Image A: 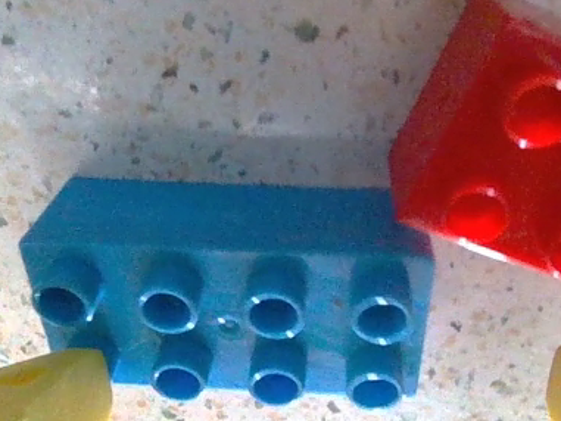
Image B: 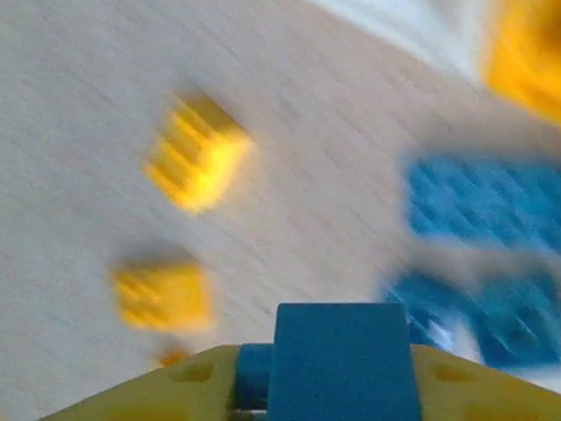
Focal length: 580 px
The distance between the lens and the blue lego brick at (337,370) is 80mm.
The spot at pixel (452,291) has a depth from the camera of 232mm.
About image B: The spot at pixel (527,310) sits 204mm from the camera.
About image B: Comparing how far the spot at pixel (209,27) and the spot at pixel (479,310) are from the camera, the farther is the spot at pixel (209,27).
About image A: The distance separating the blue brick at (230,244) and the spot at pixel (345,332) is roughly 24mm.
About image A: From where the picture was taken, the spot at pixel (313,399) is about 134mm away.
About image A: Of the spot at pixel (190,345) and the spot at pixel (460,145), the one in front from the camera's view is the spot at pixel (460,145).
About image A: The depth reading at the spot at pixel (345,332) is 94mm.
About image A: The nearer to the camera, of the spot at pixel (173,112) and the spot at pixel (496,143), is the spot at pixel (496,143).
